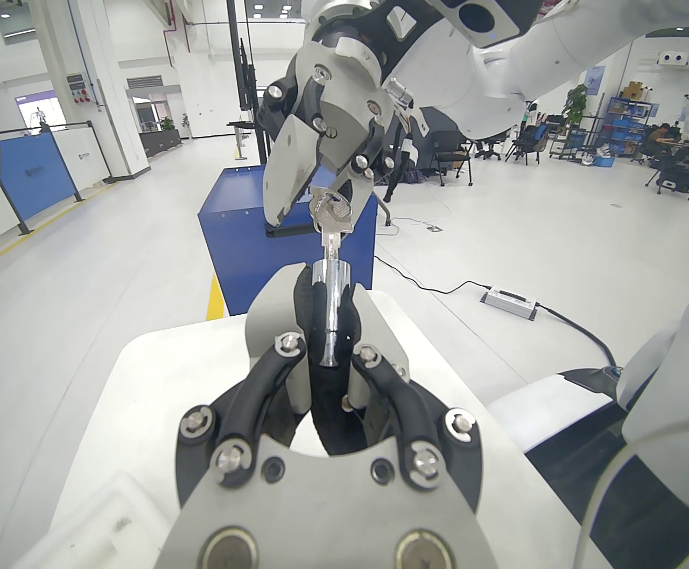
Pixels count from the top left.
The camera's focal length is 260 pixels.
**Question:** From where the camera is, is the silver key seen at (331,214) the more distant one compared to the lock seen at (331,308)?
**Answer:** Yes.

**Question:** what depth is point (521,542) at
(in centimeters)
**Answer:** 24.4cm.

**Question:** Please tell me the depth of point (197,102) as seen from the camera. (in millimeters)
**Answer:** 5871mm.

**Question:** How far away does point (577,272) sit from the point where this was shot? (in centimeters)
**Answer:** 183.5cm.

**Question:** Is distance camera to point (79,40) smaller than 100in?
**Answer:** No.

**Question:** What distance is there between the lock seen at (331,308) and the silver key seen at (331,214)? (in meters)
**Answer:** 0.059m.

